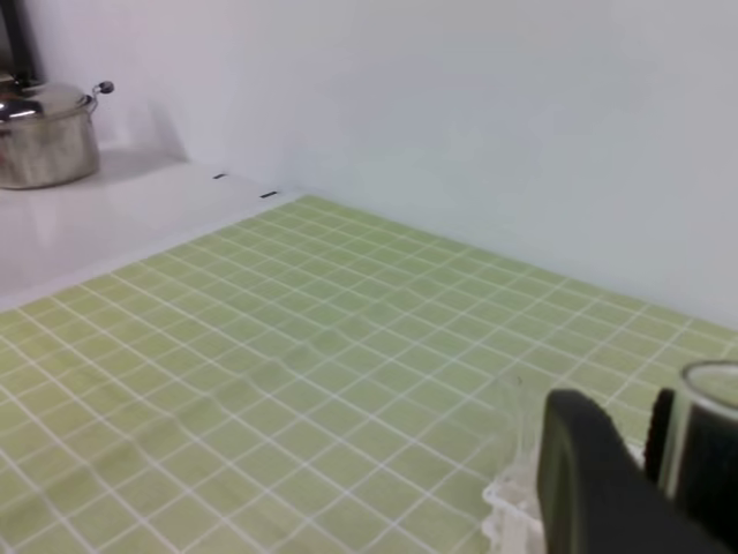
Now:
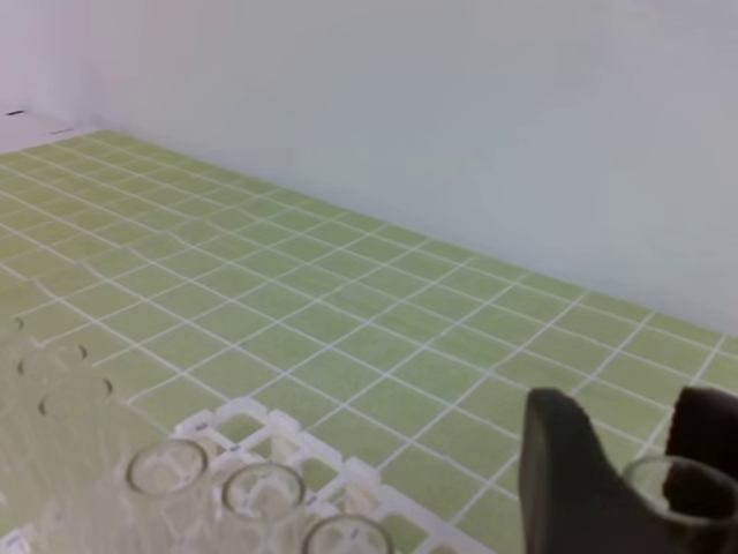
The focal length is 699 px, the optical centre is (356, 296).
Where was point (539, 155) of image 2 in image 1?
[702, 234]
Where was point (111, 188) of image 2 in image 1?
[342, 250]
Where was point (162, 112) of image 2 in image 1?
[363, 184]
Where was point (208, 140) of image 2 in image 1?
[404, 207]
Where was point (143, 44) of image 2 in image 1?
[352, 133]
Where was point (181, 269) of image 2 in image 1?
[429, 318]
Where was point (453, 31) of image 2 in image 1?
[634, 144]
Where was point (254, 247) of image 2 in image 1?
[474, 300]
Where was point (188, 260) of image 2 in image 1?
[430, 311]
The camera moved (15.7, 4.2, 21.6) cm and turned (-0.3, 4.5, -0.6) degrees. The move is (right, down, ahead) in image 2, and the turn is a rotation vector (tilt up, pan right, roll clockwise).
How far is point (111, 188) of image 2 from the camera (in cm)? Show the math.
In image 1: (342, 250)
Lens distortion: small
Without the rotation = (342, 250) rotated by (0.3, -4.5, 0.6) degrees = (287, 246)
Disparity in x = 287 − 111 = 176 px
Pixels from centre = 287 − 356 = -69 px
Depth = (focal length × move right − pixels from centre × move ahead) ÷ disparity = (699 × 15.7 − (-69) × 21.6) ÷ 176 = (10974.3 − (-1490.4)) ÷ 176 = 12464.7 ÷ 176 = 70.8 cm
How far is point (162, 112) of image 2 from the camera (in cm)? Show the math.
In image 1: (363, 184)
Lens distortion: small
Without the rotation = (363, 184) rotated by (0.3, -4.5, 0.6) degrees = (309, 180)
Disparity in x = 309 − 162 = 147 px
Pixels from centre = 309 − 356 = -47 px
Depth = (focal length × move right − pixels from centre × move ahead) ÷ disparity = (699 × 15.7 − (-47) × 21.6) ÷ 147 = (10974.3 − (-1015.2)) ÷ 147 = 11989.5 ÷ 147 = 81.6 cm
